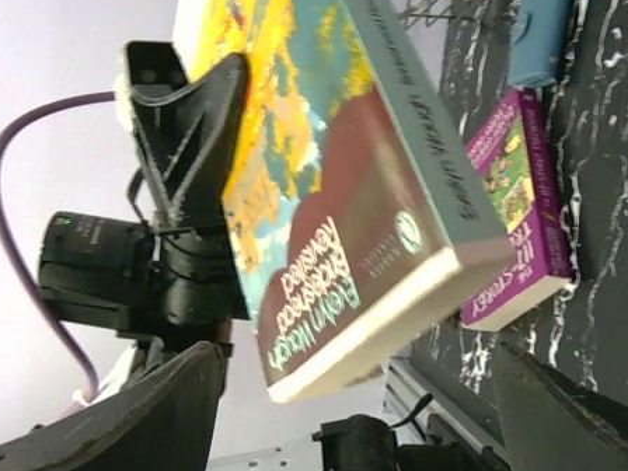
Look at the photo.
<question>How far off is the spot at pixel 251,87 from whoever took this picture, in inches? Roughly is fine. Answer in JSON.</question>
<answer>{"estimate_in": 8}</answer>
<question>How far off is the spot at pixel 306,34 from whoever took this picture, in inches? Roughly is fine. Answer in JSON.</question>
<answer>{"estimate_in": 6}</answer>
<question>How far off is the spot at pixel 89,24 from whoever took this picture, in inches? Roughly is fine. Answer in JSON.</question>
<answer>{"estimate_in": 29}</answer>
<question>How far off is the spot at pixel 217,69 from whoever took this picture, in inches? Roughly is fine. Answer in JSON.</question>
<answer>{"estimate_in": 9}</answer>
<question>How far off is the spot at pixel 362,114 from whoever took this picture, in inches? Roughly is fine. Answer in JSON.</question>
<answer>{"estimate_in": 6}</answer>
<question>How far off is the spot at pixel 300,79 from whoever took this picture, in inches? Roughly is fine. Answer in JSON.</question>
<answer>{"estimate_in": 7}</answer>
